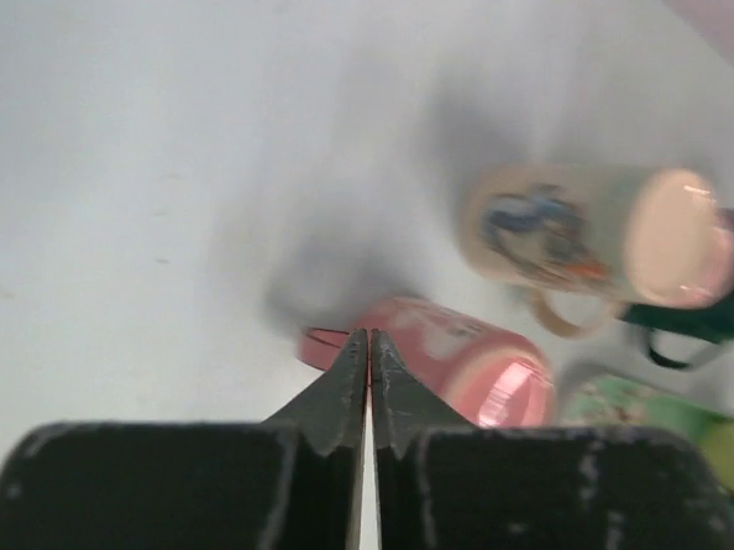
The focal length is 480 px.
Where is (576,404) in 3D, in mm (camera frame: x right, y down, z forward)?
(194, 120, 440)

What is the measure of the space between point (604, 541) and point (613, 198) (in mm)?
260

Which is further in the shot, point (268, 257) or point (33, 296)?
point (268, 257)

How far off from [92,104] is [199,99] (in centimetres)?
5.4

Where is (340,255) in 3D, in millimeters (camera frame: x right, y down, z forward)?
(-18, -13, 325)

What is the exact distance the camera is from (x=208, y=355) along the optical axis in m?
0.298

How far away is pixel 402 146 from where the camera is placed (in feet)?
1.089

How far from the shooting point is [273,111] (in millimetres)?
293

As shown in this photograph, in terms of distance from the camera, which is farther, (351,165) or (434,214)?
(434,214)

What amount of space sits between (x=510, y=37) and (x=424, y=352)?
0.251 meters

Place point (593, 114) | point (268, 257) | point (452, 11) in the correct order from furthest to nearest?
point (593, 114)
point (452, 11)
point (268, 257)

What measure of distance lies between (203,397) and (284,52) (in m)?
0.216

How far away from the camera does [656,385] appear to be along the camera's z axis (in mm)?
493

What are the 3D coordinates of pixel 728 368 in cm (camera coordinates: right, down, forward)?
(42.2, 11.0, 54.8)

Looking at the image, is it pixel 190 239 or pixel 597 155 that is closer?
pixel 190 239

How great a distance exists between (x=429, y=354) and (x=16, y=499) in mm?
231

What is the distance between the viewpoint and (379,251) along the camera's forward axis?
33.7cm

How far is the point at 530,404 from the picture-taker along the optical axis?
25.6cm

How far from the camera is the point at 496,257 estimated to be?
13.09 inches

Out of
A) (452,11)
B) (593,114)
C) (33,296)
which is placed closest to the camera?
(33,296)

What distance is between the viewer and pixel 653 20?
41.6cm

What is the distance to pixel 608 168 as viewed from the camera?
275 mm

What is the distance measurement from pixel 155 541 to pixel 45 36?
0.955 feet
